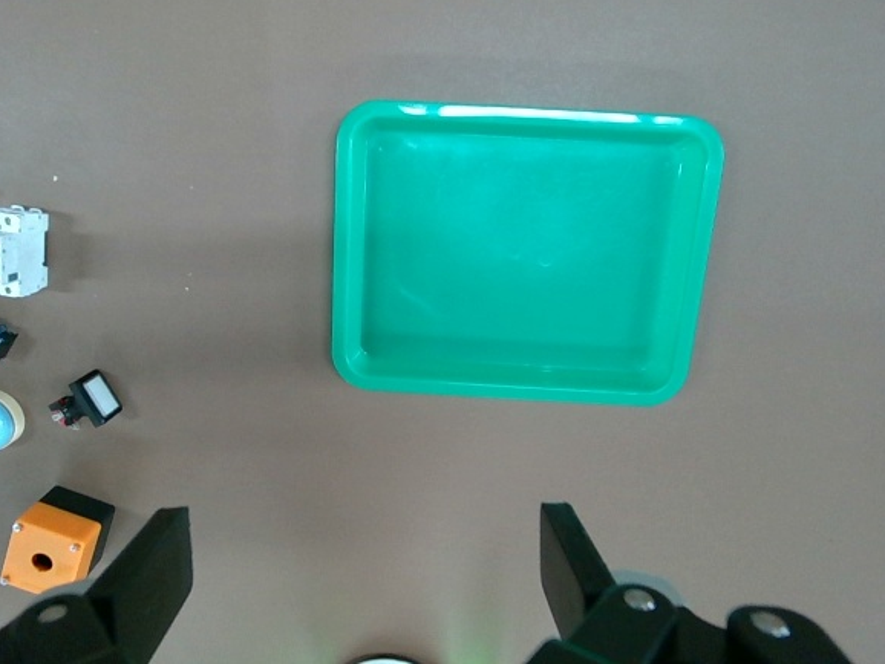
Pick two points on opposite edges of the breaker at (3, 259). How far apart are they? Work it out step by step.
Actual span: about 7.8 cm
Edges: (3, 208), (3, 294)
Apparent span = 294 - 208 = 86 px
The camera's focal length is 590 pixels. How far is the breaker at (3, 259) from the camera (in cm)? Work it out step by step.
Distance = focal length * actual span / apparent span = 590 * 7.8 / 86 = 53.5 cm
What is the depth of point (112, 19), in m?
0.52
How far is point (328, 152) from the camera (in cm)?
53.9
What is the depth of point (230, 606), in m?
0.66
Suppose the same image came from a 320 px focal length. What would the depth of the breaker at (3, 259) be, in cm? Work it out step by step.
Distance = focal length * actual span / apparent span = 320 * 7.8 / 86 = 29.0 cm
